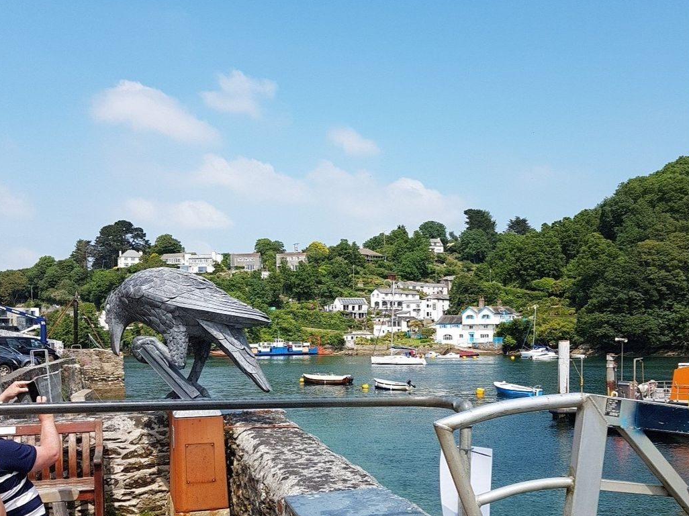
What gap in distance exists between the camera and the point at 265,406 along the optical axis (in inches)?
98.9

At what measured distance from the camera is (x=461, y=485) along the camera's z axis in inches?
65.2

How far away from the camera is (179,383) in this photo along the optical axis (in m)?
6.66

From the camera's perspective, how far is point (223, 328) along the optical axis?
23.9ft

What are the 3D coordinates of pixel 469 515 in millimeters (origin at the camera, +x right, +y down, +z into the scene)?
(294, 608, 1639)

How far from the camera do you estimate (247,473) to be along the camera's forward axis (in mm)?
4446

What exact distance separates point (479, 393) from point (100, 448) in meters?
37.5

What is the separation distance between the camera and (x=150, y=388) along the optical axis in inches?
1513

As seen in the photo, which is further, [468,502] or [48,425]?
[48,425]

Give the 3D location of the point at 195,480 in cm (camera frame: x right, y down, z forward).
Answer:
(-105, 157, 490)

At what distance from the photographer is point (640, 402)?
152 centimetres

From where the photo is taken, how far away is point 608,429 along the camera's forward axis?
5.22ft

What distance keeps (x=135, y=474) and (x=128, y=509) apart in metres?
0.27

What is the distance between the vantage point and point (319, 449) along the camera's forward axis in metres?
4.23

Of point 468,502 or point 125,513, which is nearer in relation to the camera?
point 468,502

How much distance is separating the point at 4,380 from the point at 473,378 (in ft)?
145

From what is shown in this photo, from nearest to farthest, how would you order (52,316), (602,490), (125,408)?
1. (602,490)
2. (125,408)
3. (52,316)

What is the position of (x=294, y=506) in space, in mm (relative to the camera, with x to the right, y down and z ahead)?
(-186, 926, 2592)

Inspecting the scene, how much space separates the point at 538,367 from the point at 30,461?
66.0 meters

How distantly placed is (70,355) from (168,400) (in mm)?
31378

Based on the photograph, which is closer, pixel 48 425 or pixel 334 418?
pixel 48 425

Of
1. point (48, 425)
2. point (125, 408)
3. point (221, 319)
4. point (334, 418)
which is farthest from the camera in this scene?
point (334, 418)

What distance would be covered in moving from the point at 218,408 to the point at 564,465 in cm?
2036
